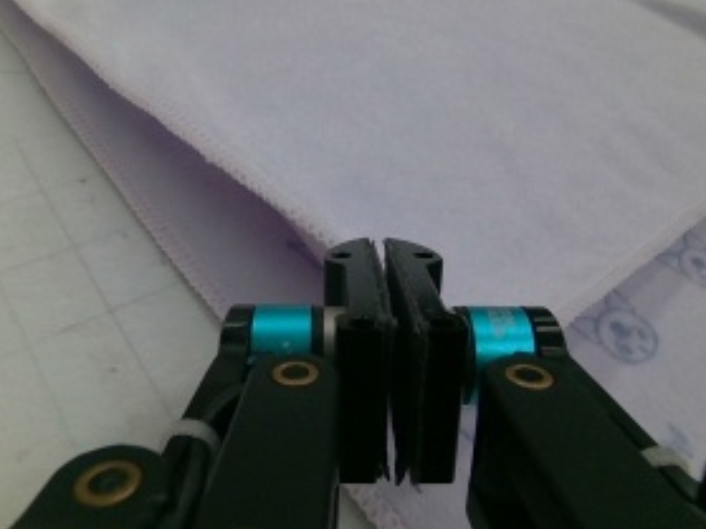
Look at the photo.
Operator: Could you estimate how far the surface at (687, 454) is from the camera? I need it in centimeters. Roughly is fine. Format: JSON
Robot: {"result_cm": 14}
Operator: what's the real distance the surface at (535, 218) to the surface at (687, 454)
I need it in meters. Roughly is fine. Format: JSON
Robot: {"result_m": 0.08}
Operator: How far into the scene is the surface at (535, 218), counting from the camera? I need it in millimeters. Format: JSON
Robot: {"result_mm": 190}
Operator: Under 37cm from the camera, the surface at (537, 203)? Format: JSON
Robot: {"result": true}
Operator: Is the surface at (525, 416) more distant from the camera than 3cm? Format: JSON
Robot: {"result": true}
